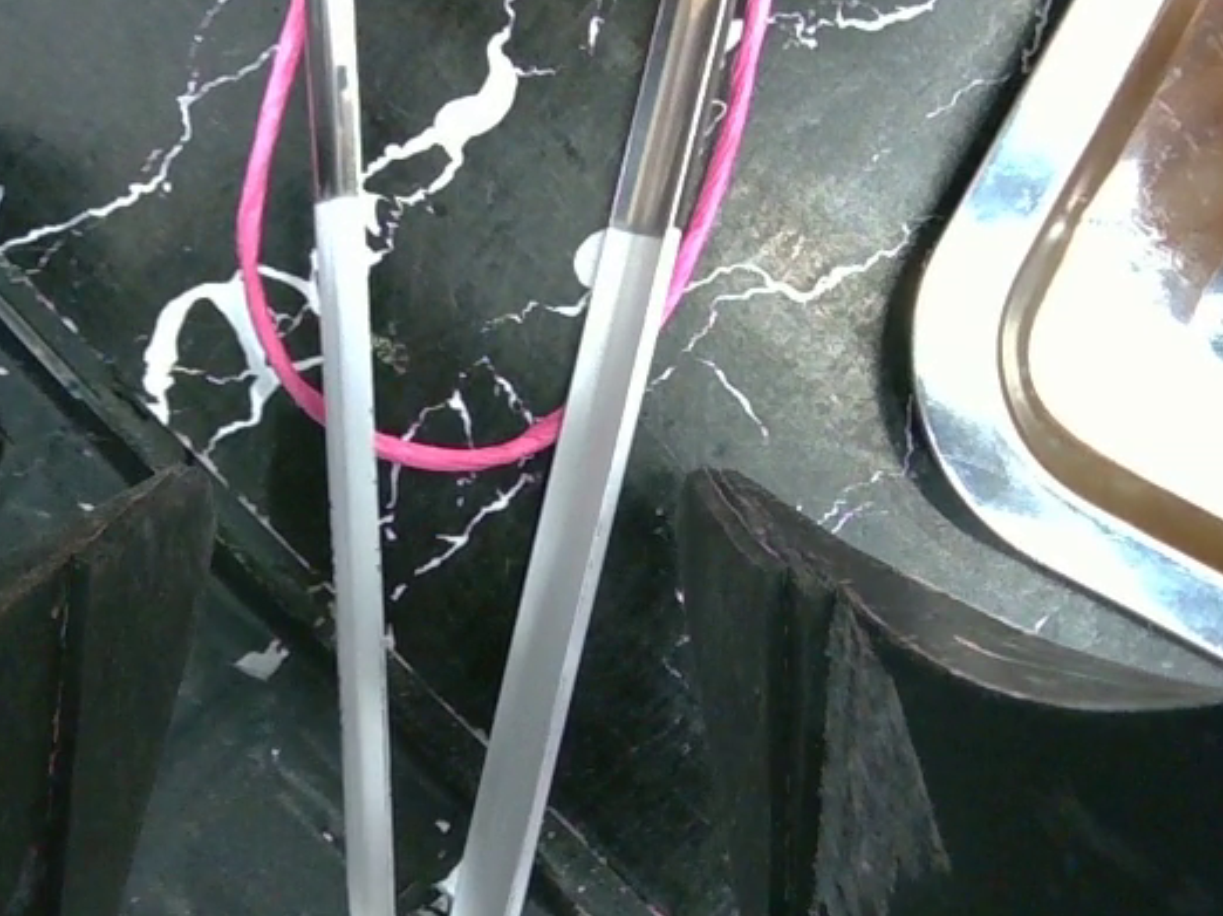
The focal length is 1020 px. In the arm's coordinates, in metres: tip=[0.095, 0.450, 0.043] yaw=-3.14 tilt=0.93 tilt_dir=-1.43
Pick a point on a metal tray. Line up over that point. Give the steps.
Metal tray: pixel (1196, 427)
Where the gripper would land: (472, 480)
Offset right in the image ≈ 0.115 m
Offset up in the image ≈ 0.009 m
Image right, in the arm's axes = (cos(yaw), sin(yaw)) = (cos(-3.14), sin(-3.14)) = (-1.000, -0.002)
Image up, in the arm's axes = (-sin(yaw), cos(yaw)) = (0.002, -1.000)
Move = offset right × image right + offset up × image up = 0.115 × (-1.000, -0.002) + 0.009 × (0.002, -1.000) = (-0.115, -0.009) m
New position = tip + move = (0.095, 0.450) + (-0.115, -0.009) = (-0.020, 0.441) m
Length of the move = √((-0.115)² + (-0.009)²) = 0.115 m
Lined up to begin with (within 0.02 m)? 0.115 ≥ 0.02, so no
